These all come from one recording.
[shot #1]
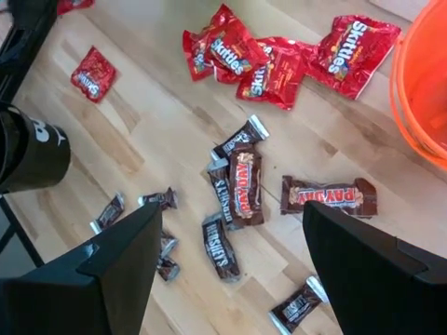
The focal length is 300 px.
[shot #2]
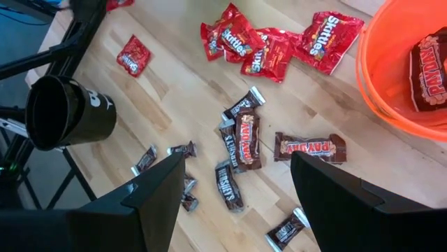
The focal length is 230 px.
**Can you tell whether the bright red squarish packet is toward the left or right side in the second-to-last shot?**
right

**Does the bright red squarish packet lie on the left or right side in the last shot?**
right

